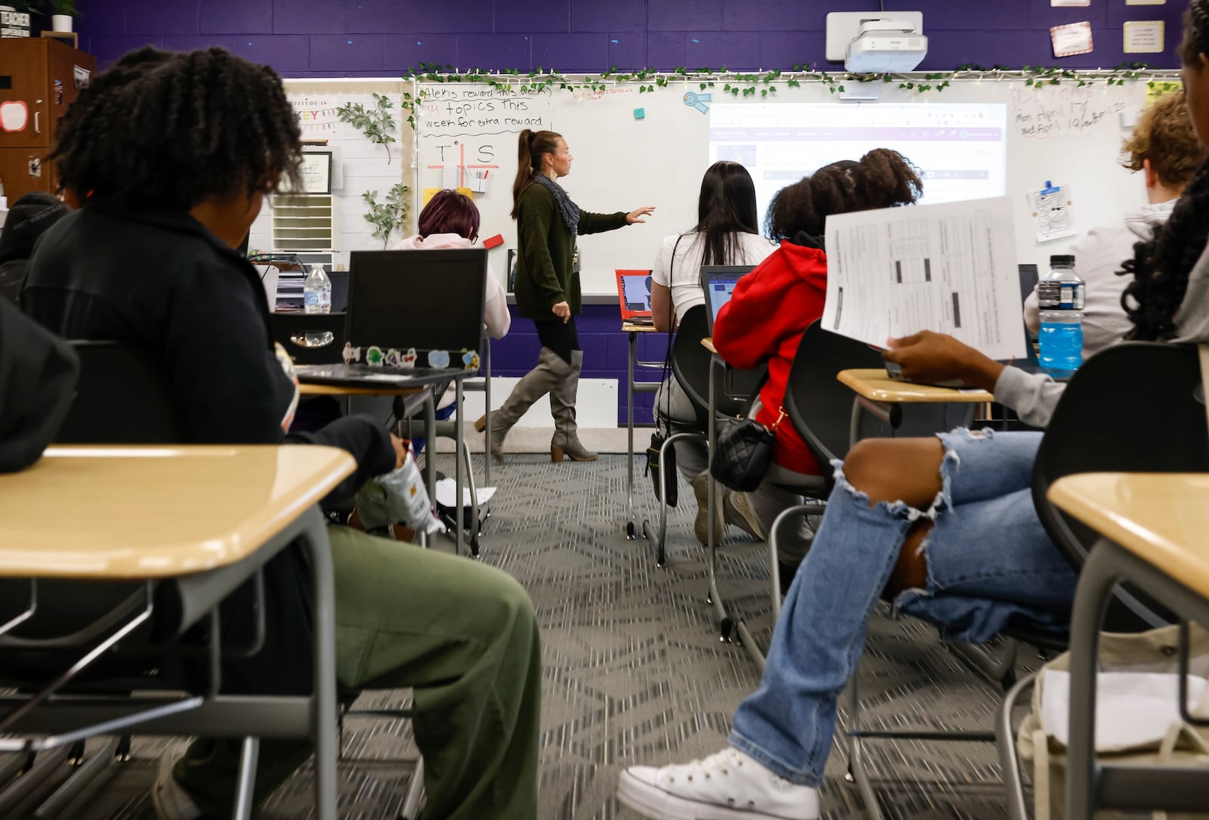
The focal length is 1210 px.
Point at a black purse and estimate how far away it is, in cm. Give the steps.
Location: (743, 453)
Edges: (725, 484), (781, 408)
Apparent size = √((781 - 725)² + (484 - 408)²) = 94 px
Actual size ≈ 17.6 cm
Distance = focal length · actual size / apparent size = 1210 · 17.6 / 94 = 226.6 cm
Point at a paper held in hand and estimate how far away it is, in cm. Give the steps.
Location: (926, 276)
Edges: (827, 266), (1018, 283)
Apparent size = √((1018 - 827)² + (283 - 266)²) = 192 px
Actual size ≈ 28.4 cm
Distance = focal length · actual size / apparent size = 1210 · 28.4 / 192 = 179.0 cm
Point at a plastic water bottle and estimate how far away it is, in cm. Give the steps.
Location: (1061, 318)
Edges: (1061, 378), (1062, 257)
Apparent size = √((1062 - 1061)² + (378 - 257)²) = 121 px
Actual size ≈ 22.4 cm
Distance = focal length · actual size / apparent size = 1210 · 22.4 / 121 = 224.0 cm
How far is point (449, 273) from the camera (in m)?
2.69
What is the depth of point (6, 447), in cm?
125.8
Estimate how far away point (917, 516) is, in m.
1.64
